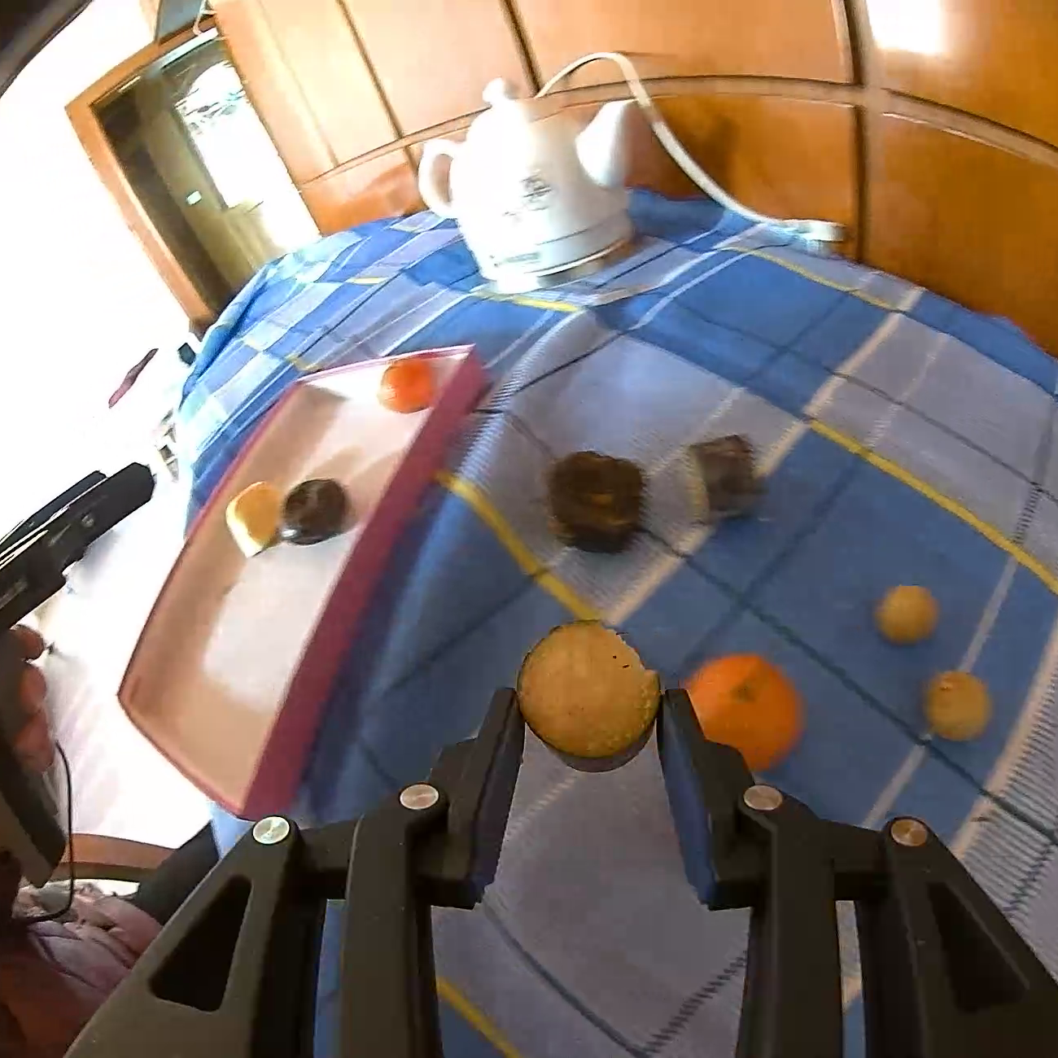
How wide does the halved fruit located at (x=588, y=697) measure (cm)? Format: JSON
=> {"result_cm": 3.5}
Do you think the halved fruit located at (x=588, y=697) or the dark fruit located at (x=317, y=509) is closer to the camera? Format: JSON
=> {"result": "halved fruit"}
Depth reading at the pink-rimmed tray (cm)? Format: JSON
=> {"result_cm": 27.5}
